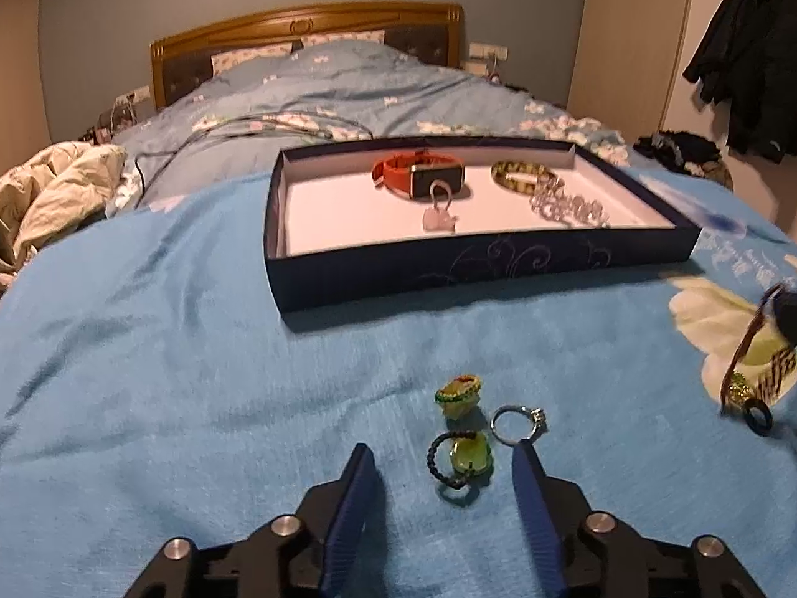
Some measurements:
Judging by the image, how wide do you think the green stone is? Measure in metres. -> roughly 0.014 m
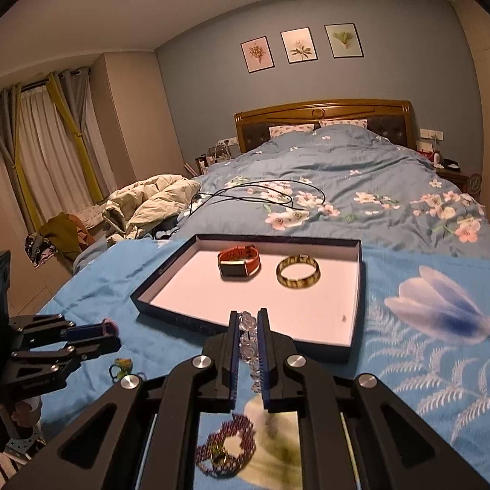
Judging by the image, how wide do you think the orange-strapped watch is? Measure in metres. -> roughly 0.062 m
